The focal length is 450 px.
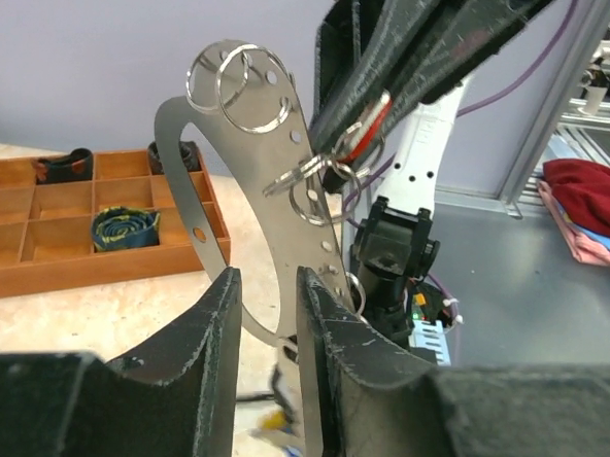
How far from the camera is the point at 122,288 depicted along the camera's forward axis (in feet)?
1.811

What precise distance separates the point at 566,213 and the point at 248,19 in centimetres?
60.2

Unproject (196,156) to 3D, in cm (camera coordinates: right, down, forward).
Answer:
(-17.9, -11.8, 71.7)

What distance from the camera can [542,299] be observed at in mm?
639

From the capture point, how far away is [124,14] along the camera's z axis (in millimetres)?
693

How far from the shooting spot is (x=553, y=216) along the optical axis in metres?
0.801

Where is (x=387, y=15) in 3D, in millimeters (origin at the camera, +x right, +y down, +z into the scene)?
(24, -63, 133)

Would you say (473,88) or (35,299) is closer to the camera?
(35,299)

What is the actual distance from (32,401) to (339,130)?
4.64 inches

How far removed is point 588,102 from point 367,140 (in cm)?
127.6

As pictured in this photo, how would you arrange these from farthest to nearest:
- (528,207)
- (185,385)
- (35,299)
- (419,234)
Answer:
(528,207)
(35,299)
(419,234)
(185,385)

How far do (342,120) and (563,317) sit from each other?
0.601m

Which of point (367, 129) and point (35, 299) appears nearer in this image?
point (367, 129)

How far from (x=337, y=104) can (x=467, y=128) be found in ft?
2.261

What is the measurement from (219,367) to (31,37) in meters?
0.846

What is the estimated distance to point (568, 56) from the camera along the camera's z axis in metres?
0.671

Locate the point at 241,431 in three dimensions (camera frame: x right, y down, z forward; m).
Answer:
(-0.063, 0.199, 0.434)

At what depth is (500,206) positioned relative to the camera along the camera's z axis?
2.685 feet

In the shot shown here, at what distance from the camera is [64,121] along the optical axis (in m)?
0.817

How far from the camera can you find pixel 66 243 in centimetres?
59.0

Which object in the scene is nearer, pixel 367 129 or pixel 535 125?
pixel 367 129

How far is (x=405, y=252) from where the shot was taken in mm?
480

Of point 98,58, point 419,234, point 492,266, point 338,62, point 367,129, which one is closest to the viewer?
point 367,129
